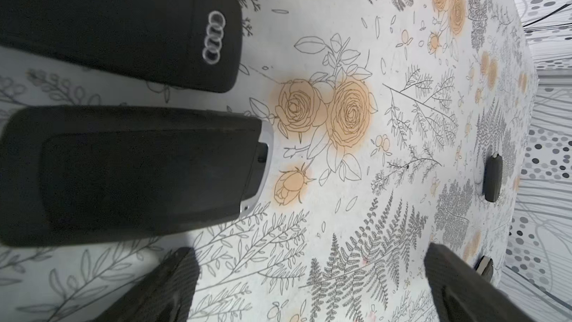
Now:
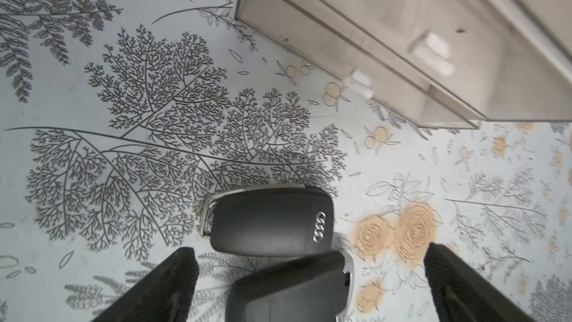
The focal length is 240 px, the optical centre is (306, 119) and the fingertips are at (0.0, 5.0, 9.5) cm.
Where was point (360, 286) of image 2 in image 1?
[280, 172]
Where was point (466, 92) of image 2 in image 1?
out of view
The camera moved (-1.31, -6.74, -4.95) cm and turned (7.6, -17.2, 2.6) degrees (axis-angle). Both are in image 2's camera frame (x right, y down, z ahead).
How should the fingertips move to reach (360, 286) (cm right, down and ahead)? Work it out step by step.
Same point in image 1: (280, 172)
Lens distortion: small, but non-square pixels can throw off triangulation
Depth ≈ 16.5 cm
Right of the camera ≈ 3.7 cm
Down from the camera ≈ 10.8 cm
Offset = (right, down, depth) − fingertips = (3.7, 10.8, 16.5) − (0.0, 5.0, 9.5) = (3.7, 5.8, 7.0) cm
Between the fingers? no
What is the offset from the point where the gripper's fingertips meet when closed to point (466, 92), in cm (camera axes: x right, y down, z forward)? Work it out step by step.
Same point in image 1: out of view, so can't triangulate
Depth ≈ 11.9 cm
Right of the camera = (x − centre x) × depth ÷ focal length = (466 − 306) × 11.9 ÷ 240 = 7.9 cm
Down from the camera = (y − centre y) × depth ÷ focal length = (92 − 119) × 11.9 ÷ 240 = -1.3 cm
Offset = (right, down, depth) − fingertips = (7.9, -1.3, 11.9) − (0.0, 5.0, 9.5) = (7.9, -6.3, 2.4) cm
Between the fingers? no
